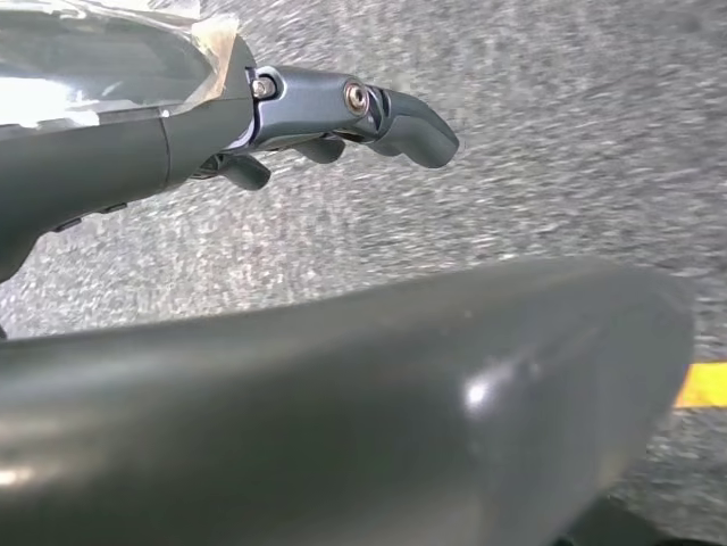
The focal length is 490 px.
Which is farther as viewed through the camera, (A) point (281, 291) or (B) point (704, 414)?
(A) point (281, 291)

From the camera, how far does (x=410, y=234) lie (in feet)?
1.75

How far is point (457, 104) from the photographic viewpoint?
1.724ft

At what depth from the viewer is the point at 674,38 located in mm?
456

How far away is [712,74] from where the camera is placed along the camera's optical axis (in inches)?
17.44

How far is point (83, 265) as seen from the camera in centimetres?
72.2

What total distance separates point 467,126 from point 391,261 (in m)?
0.16

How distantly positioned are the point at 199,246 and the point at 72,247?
25.5 centimetres

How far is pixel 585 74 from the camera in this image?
48.1cm

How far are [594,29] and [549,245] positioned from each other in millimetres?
210

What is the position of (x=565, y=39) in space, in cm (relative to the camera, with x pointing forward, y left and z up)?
(49.1, -19.6, 22.8)

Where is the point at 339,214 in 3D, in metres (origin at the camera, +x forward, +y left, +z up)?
(0.567, 0.029, 0.067)

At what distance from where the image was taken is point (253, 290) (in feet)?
1.97

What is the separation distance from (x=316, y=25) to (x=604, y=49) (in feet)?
1.06

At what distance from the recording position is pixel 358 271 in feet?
1.81

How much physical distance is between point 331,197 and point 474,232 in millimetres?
170

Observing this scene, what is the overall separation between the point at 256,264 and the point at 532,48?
0.38 metres

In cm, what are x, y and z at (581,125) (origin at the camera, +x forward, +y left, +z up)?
(47.9, -20.6, 14.0)

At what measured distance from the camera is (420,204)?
1.741ft
